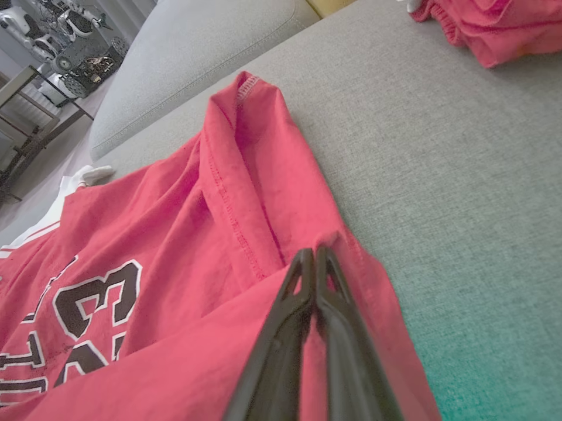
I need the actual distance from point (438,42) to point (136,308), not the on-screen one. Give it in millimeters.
Approximately 268 mm.
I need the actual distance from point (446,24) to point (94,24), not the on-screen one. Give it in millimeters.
Approximately 3587 mm.
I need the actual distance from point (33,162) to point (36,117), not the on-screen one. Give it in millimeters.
Approximately 636 mm.
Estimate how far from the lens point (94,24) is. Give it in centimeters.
It's about 285.9 cm away.
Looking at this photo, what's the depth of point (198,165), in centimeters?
21.5 cm or so.
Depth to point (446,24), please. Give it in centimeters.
The depth is 18.8 cm.
